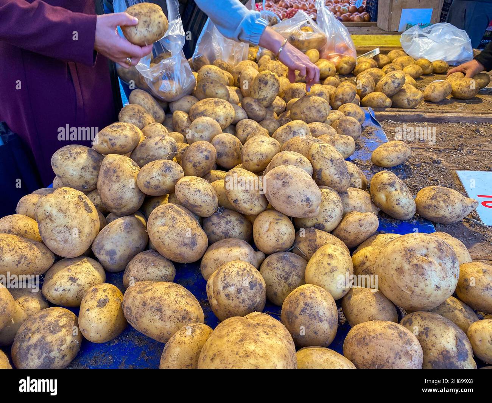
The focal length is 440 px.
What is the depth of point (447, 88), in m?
1.141
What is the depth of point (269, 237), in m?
0.663
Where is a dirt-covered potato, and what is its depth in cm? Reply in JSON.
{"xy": [249, 344], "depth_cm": 50.4}
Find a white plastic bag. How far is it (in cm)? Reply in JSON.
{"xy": [438, 43], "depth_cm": 138.3}
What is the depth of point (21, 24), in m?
0.656
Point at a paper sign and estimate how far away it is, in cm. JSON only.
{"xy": [414, 17], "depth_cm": 161.3}
